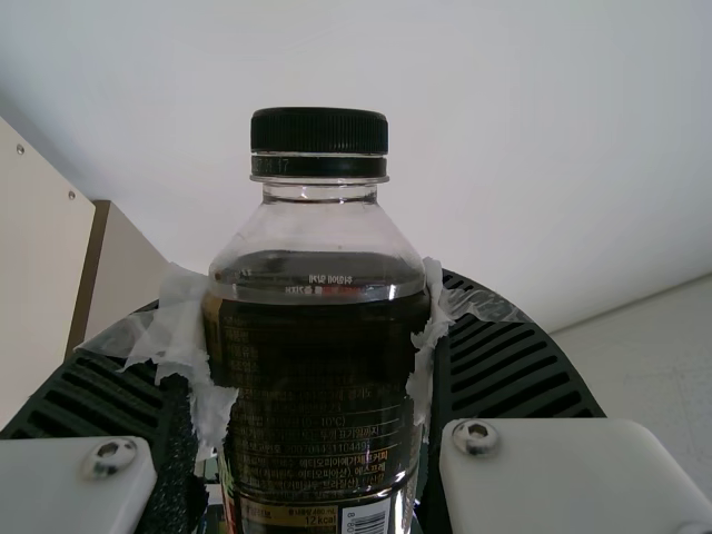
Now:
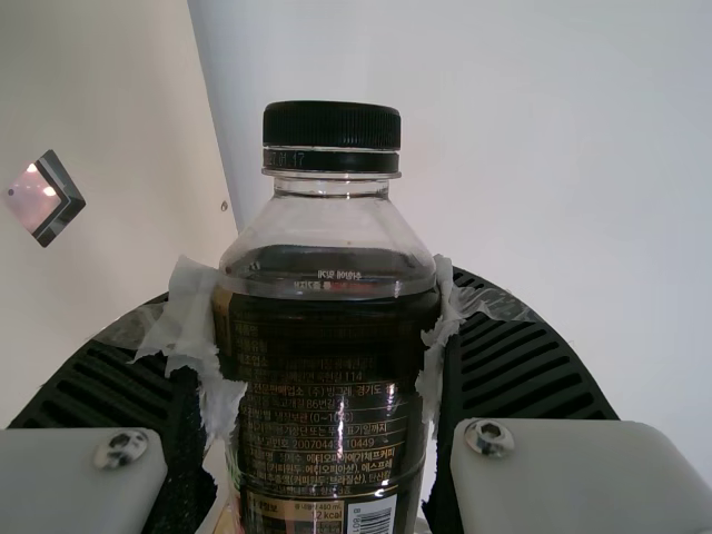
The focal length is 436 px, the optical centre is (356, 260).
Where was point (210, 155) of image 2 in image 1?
out of view
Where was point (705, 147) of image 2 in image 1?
out of view
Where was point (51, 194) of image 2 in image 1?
out of view
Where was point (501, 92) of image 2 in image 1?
out of view
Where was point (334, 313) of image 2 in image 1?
moved
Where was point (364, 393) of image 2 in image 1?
moved
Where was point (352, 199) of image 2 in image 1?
moved
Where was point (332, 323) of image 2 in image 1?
moved
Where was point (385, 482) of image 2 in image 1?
moved
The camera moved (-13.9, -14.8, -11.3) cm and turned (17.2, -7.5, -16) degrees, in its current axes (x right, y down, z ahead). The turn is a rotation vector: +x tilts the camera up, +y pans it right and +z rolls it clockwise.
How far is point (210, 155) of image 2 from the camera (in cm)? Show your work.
Match in image 1: out of view, so can't triangulate
Estimated depth: about 55.0 cm
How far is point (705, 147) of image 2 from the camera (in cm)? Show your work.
Match in image 1: out of view, so can't triangulate
Estimated depth: about 41.7 cm
